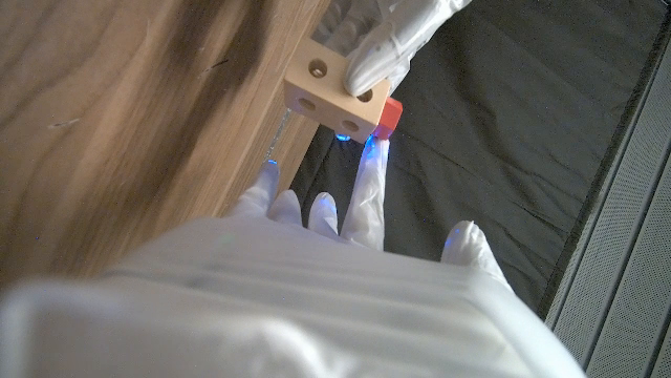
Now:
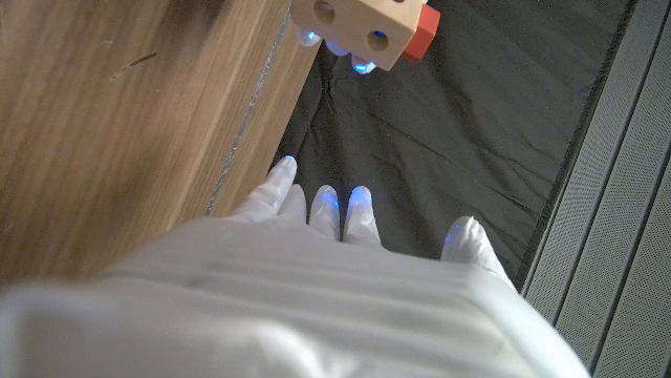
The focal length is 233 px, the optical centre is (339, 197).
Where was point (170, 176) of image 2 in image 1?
[222, 168]
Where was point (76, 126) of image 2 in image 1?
[171, 117]
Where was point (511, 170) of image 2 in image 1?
[537, 186]
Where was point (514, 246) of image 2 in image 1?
[539, 264]
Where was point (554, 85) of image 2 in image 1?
[583, 103]
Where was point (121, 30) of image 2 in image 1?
[208, 47]
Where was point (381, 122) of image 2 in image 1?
[404, 134]
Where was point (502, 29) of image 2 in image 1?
[528, 48]
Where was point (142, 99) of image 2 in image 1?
[213, 100]
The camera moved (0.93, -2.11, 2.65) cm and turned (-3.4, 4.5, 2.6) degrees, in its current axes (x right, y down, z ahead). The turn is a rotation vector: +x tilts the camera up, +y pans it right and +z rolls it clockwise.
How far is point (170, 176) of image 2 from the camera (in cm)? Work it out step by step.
Match in image 1: (222, 168)
Lens distortion: small
Without the rotation = (222, 168) rotated by (3.4, -4.5, -2.6) degrees = (195, 158)
Shift in x = 195 - 170 = 25 px
Pixels from centre = 195 - 339 = -144 px
Depth = (focal length · move right - pixels from centre · move ahead) / shift = (233 · 0.93 - (-144) · 2.65) / 25 = (216.69 - (-381.6)) / 25 = 598.29 / 25 = 23.9 cm
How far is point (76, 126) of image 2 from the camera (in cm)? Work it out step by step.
Match in image 1: (171, 117)
Lens distortion: small, but non-square pixels can throw off triangulation
Depth ≈ 13.3 cm
